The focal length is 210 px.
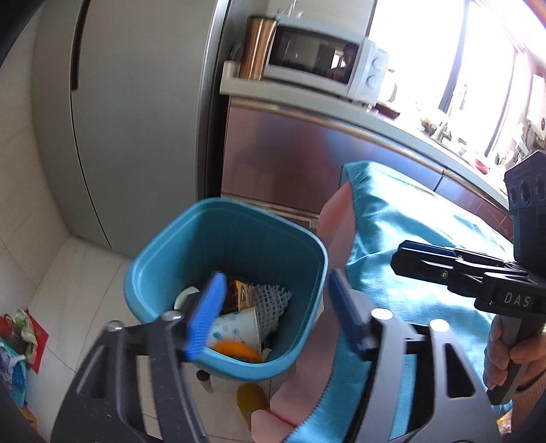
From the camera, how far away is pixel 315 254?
0.854 ft

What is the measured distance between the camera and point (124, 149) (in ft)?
1.550

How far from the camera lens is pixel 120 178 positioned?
536 millimetres

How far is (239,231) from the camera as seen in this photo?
298mm

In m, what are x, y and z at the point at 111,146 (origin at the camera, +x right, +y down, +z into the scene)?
(-0.496, -0.223, 0.462)

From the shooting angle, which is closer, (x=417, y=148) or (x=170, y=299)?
(x=170, y=299)

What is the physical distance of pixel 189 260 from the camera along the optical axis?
284mm

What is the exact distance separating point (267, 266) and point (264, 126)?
0.384 m

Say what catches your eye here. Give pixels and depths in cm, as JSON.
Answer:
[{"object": "brown wrapper", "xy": [239, 290], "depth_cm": 29.2}, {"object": "blue trash bin", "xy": [239, 239], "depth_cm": 30.4}, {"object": "orange peel", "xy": [232, 349], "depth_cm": 23.6}, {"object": "blue cloth", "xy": [409, 221], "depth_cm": 24.0}, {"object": "cabinet", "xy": [307, 153], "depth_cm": 56.4}, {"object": "microwave", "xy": [317, 58], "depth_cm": 52.8}]

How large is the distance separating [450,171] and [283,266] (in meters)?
0.687

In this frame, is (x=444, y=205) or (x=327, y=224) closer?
(x=444, y=205)

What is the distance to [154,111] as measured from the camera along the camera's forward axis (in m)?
0.408

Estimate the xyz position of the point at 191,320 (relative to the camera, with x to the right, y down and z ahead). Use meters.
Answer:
(-0.035, 0.041, 0.075)

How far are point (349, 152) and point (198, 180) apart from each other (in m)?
0.433

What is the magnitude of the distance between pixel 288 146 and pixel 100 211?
30.24 inches

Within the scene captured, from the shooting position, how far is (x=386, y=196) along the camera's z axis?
0.281m

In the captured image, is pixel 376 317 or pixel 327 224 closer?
pixel 376 317

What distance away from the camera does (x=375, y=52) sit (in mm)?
483
